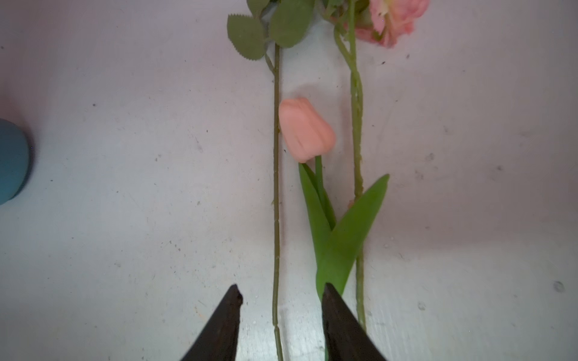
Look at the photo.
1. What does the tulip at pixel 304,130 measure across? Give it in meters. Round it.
0.03
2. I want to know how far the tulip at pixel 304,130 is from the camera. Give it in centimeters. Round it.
14
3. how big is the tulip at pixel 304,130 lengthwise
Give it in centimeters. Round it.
4
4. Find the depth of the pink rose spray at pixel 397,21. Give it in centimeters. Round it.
14
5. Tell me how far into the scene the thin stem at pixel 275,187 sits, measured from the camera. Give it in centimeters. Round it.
17
